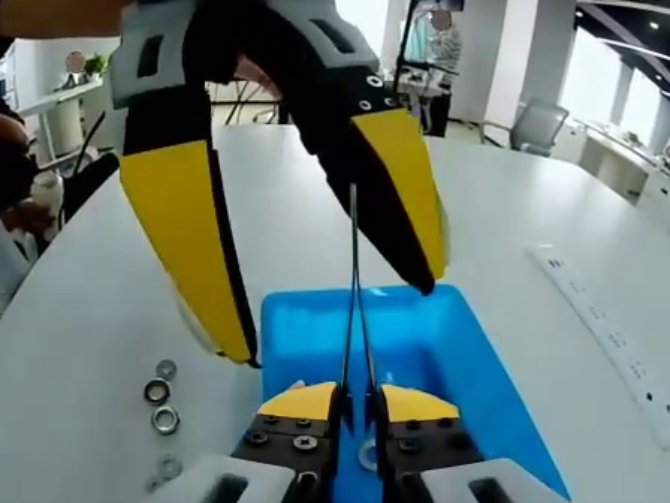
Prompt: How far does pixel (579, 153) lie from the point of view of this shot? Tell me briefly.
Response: Around 210.4 cm.

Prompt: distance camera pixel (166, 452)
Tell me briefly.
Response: It's roughly 13.3 cm from the lens.

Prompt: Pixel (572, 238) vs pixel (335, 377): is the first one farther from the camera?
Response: yes

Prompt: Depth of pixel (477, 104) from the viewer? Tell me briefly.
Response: Roughly 380.7 cm.

